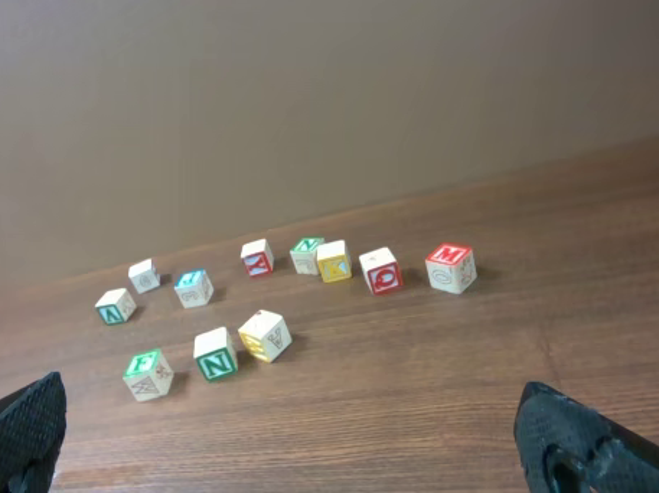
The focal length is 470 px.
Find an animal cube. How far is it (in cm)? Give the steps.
Pixel: (264, 333)
Edge pixels: (248, 351), (283, 319)
Size in the image = √((283 − 248)² + (351 − 319)²) = 47 px
Physical size ≈ 4.2 cm
Distance from the camera = focal length × physical size / size in the image = 470 × 4.2 / 47 = 42.0 cm
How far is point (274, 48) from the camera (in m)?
0.554
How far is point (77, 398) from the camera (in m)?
0.450
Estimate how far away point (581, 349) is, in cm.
31.4
